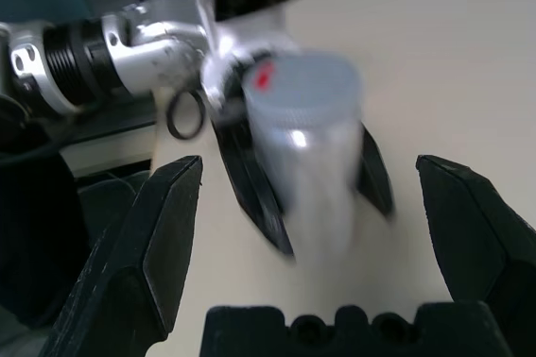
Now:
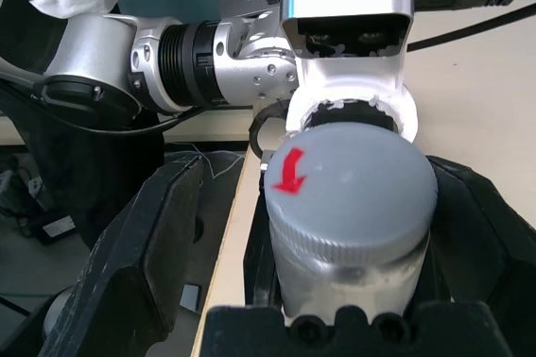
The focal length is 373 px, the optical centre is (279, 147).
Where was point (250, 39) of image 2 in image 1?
[137, 28]
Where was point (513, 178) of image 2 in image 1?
[400, 114]
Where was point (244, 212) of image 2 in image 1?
hidden
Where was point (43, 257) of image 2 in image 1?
out of view
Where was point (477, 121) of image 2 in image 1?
[362, 75]
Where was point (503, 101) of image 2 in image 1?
[379, 55]
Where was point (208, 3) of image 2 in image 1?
hidden
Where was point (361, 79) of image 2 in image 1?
[245, 39]
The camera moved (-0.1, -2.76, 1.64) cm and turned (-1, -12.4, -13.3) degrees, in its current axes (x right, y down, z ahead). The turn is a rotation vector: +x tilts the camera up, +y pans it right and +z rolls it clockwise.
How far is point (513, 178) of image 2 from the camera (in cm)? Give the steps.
In image 1: (400, 114)
Lens distortion: small
Corrected for the turn = (400, 114) rotated by (1, 12.4, 13.3) degrees = (503, 145)
Parallax in y = 145 - 178 = -33 px
Pixels from centre = 145 - 147 = -2 px
Depth = (focal length * move down - pixels from centre * move ahead) / parallax = (373 * (-2.76) - (-2) * 1.64) / (-33) = (-1029.48 - (-3.28)) / (-33) = -1026.2 / (-33) = 31.1 cm
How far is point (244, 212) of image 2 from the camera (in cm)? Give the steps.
In image 1: hidden, so can't triangulate
Depth by eye ~ 33.2 cm
